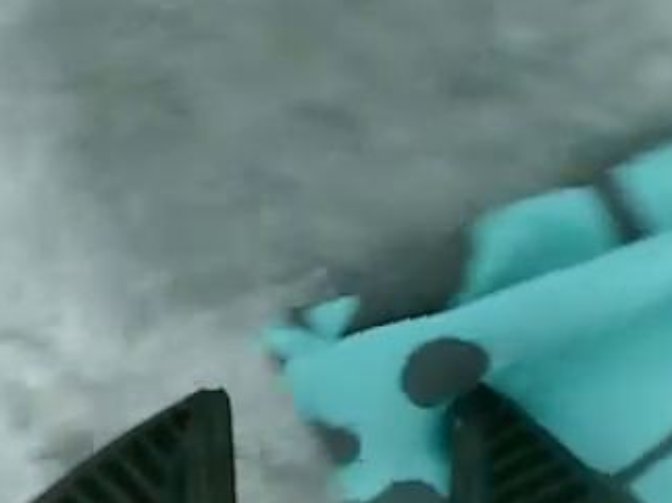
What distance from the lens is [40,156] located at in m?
0.133

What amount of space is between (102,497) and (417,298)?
0.052 m

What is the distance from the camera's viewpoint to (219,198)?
13.5 cm

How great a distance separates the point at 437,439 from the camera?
0.119 metres

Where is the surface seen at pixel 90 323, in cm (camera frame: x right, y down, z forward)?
(-3.7, 1.1, 14.0)

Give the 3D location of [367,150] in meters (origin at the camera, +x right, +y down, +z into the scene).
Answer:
(0.004, -0.014, 0.134)

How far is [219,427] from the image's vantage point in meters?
0.121

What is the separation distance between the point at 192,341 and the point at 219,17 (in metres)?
0.048

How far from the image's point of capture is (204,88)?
13.1cm

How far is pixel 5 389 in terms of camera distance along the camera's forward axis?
143 millimetres

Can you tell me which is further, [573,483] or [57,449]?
[57,449]

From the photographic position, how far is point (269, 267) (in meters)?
0.138

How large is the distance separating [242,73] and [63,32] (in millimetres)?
25

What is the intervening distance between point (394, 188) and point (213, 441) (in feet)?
0.144

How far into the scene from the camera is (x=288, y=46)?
129 millimetres

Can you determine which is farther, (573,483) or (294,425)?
(294,425)

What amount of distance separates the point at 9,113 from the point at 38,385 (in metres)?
0.042

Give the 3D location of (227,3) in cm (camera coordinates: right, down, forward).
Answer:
(-1.5, -3.3, 12.7)

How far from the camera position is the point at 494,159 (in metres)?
0.134

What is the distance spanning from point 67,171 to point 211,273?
2.5 centimetres
